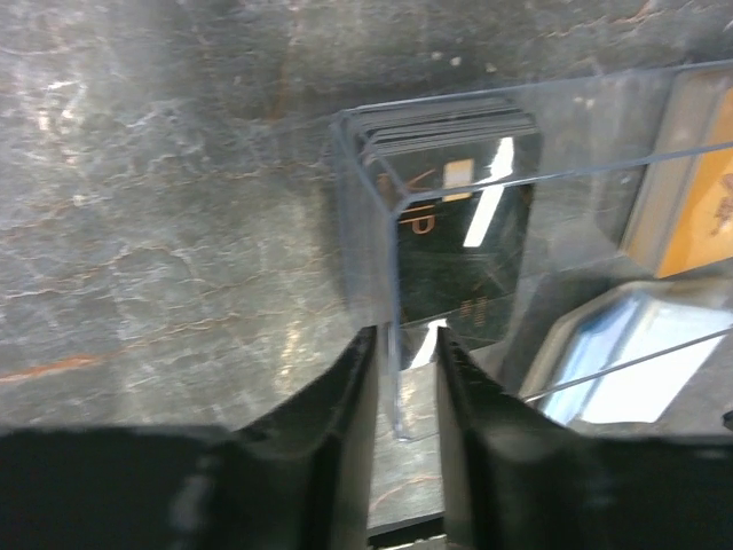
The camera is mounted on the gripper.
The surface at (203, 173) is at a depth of 6 in.
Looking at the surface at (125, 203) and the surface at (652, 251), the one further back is the surface at (652, 251).
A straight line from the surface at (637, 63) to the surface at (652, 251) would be 3 in long.
